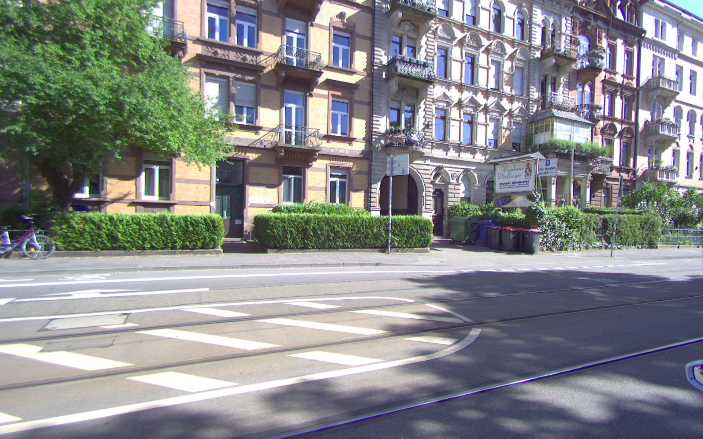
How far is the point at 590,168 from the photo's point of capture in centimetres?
2695

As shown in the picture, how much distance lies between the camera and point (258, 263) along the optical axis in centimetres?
1037

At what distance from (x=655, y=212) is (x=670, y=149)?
18073mm

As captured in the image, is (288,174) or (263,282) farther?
(288,174)

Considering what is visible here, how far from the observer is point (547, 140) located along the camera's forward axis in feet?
77.1

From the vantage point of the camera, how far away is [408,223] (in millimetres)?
14616

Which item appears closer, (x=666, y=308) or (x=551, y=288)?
(x=666, y=308)

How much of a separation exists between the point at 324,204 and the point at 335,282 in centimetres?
1008

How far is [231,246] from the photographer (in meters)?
13.7

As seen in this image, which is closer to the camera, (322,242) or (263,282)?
(263,282)

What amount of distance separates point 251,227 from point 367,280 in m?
10.8

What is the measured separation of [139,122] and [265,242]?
534cm

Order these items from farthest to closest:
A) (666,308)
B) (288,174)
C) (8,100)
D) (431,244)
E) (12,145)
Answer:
1. (288,174)
2. (431,244)
3. (12,145)
4. (8,100)
5. (666,308)

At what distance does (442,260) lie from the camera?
12.3 meters

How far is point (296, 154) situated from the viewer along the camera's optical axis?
1853 centimetres

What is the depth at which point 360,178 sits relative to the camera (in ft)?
65.9

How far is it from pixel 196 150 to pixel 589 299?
1180 centimetres

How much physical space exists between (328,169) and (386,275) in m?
11.7

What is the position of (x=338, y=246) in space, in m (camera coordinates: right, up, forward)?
(-0.58, -0.89, 13.66)

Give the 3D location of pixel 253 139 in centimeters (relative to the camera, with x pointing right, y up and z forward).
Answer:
(-491, 386, 1755)

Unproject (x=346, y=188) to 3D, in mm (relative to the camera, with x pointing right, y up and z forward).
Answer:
(-436, 1778, 19778)

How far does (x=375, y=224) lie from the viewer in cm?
1413

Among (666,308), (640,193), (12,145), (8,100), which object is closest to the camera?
(666,308)
